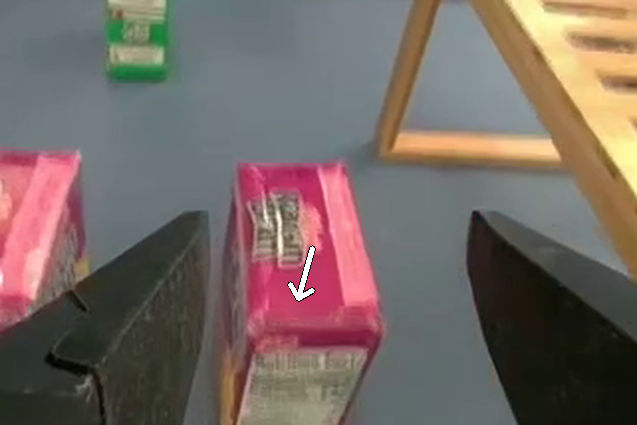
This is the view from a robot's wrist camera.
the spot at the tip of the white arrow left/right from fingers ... 0.8 cm left
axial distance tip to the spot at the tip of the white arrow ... 6.3 cm
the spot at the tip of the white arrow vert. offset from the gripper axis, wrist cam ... 5.1 cm down
